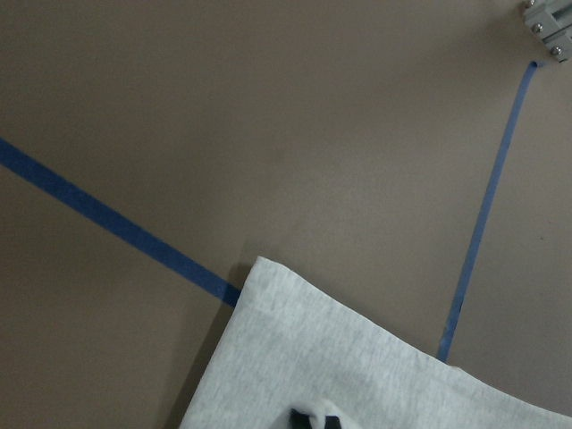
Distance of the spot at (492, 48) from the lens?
About 383 mm.

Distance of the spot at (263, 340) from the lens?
About 225 mm.

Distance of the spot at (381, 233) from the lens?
About 286 mm.

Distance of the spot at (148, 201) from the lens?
About 217 mm.

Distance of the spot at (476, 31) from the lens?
About 377 mm.

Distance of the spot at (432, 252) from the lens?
About 305 mm.

